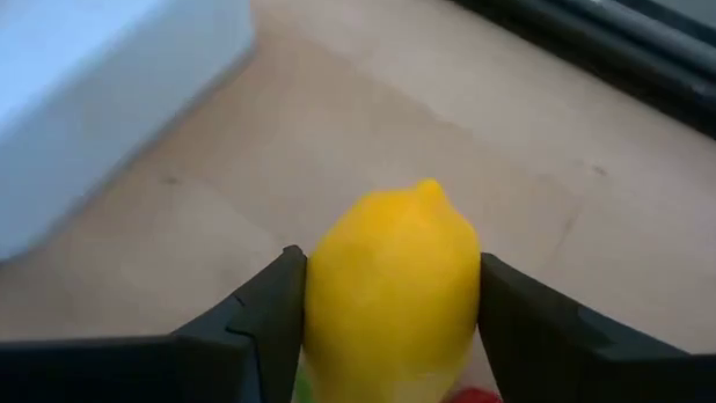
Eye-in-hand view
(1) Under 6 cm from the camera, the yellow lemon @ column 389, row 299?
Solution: No.
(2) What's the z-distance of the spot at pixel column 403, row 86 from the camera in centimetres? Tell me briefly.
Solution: Close to 18.7 cm.
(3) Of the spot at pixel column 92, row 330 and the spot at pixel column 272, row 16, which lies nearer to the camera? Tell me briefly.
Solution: Going with the spot at pixel column 92, row 330.
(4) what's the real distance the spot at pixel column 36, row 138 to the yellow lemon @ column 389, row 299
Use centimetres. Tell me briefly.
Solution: About 14.2 cm, straight-line.
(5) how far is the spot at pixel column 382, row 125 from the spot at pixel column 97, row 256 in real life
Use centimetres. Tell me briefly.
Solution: Approximately 14.3 cm.
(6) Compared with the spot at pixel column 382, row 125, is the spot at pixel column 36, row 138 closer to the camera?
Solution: Yes.
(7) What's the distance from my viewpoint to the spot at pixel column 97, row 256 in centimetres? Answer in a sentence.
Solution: It's roughly 17.0 cm from the lens.
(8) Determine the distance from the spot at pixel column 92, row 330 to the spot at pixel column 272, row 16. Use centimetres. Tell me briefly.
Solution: 17.4 cm
